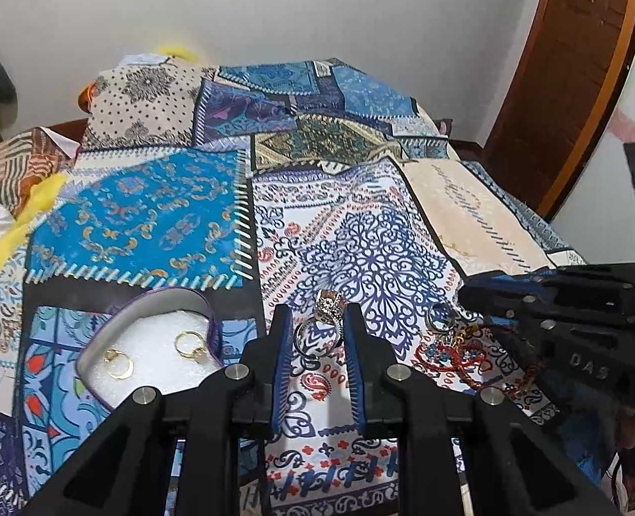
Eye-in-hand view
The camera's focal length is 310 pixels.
Is there a purple box in this image? Return a boolean.
true

Could you figure out which of the spot at 102,345 and the spot at 151,310 is farther away? Reply in plain English.
Checking the spot at 102,345 against the spot at 151,310, the farther from the camera turns out to be the spot at 151,310.

Does the photo show a patterned bed? Return a boolean.
true

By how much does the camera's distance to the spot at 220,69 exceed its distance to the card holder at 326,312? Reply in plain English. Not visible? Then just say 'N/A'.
N/A

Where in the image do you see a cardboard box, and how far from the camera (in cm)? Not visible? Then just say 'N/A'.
N/A

Is the spot at 222,421 or the spot at 162,359 the nearer one? Reply in plain English.
Between the spot at 222,421 and the spot at 162,359, the one closer to the camera is the spot at 222,421.

